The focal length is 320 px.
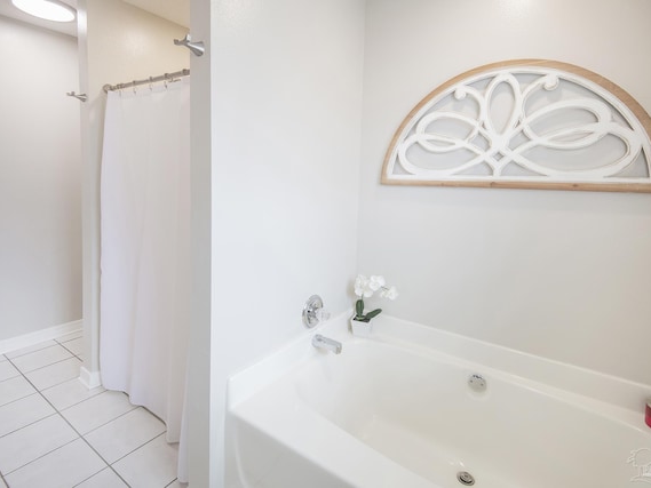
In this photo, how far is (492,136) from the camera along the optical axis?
1470mm

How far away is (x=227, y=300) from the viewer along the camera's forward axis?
46.1 inches

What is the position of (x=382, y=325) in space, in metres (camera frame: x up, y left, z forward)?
(-0.48, -0.34, 1.89)

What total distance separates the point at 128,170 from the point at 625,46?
238cm

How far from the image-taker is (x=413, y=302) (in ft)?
5.86

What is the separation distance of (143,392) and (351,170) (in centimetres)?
180

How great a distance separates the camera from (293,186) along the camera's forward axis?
1.43m

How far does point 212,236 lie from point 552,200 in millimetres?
1393

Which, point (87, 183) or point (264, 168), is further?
point (87, 183)

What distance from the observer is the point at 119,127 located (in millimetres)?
1868

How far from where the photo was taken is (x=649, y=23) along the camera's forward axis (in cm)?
117

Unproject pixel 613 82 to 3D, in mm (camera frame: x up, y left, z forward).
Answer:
(620, -1108, 1236)

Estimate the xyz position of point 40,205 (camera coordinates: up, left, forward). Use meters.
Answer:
(0.32, 2.33, 2.66)

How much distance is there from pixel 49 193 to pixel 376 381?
2.97 meters

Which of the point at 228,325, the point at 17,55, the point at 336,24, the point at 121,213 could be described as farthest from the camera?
the point at 17,55

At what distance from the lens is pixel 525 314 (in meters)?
1.48

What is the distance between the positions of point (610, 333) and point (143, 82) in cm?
247

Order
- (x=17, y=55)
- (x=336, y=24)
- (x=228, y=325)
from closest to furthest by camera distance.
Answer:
1. (x=228, y=325)
2. (x=336, y=24)
3. (x=17, y=55)

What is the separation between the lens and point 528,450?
4.61ft

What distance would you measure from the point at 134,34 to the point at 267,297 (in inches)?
78.7

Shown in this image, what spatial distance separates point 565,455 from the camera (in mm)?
1319

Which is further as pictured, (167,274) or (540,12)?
(167,274)

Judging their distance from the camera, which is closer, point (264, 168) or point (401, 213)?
point (264, 168)
